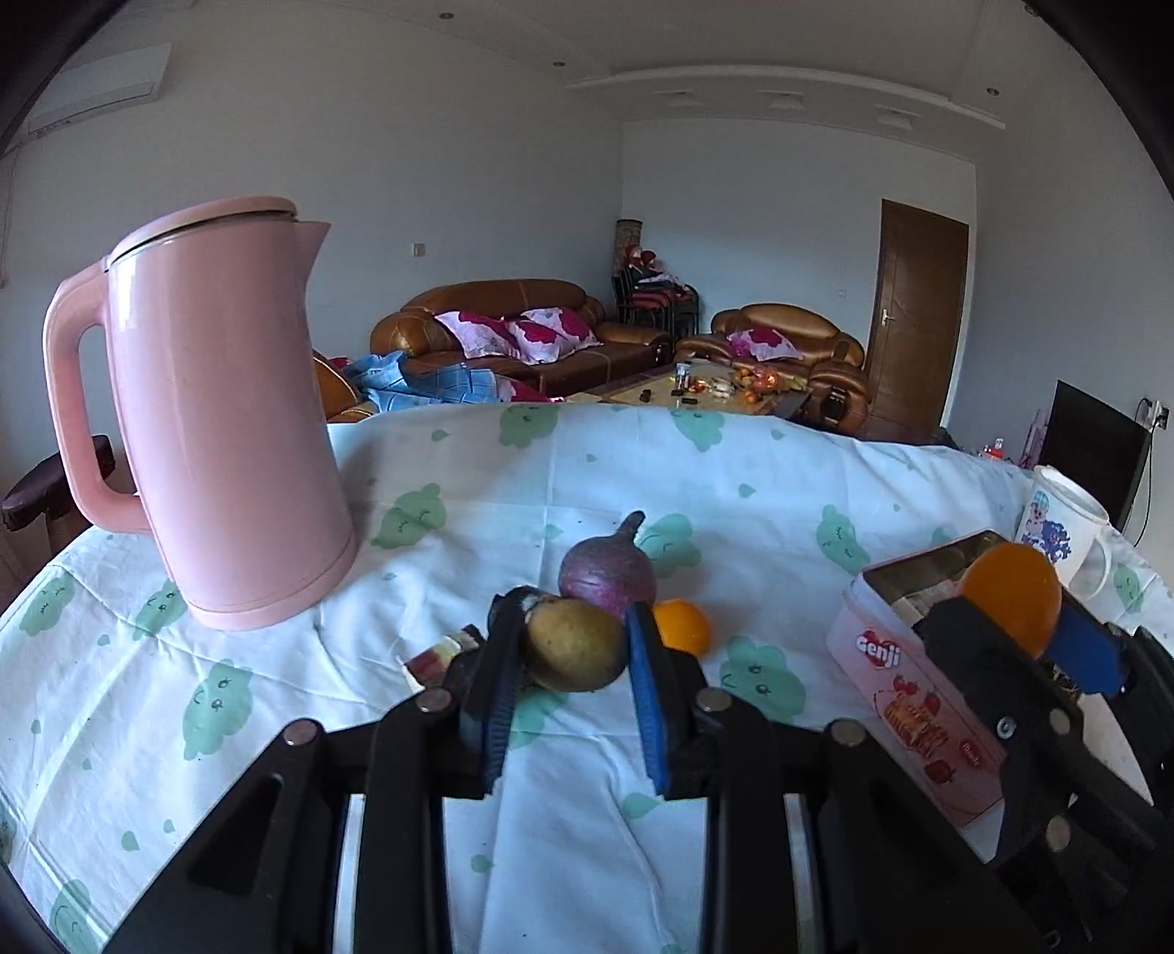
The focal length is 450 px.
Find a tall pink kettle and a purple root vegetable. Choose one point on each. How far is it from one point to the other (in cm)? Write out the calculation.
Tall pink kettle: pixel (202, 422), depth ≈ 16.4 cm
Purple root vegetable: pixel (609, 574), depth ≈ 20.8 cm
Gap across the image ≈ 21.4 cm
Depth gap = 20.8 - 16.4 = 4.4 cm
Straight-line distance = √(gap across the image² + depth gap²) = √(21.4² + 4.4²) = 21.8 cm
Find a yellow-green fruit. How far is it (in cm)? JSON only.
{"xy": [572, 647], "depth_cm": 10.2}
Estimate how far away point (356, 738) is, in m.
0.070
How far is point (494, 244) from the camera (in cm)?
287.1
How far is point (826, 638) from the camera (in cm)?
22.0
